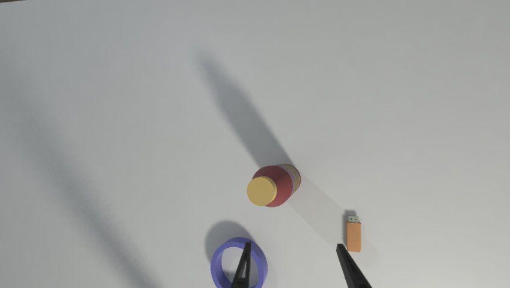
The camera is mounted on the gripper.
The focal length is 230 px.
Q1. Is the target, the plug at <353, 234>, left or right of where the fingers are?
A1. Right.

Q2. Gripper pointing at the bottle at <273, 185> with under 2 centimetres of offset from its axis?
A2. Nope.

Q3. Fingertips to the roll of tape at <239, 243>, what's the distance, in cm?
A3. 26.4 centimetres.

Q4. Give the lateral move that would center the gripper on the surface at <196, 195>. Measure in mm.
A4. 138 millimetres left.

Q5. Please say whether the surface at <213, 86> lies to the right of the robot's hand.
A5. Nope.

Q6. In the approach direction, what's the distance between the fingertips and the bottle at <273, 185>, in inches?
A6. 4.3 inches.

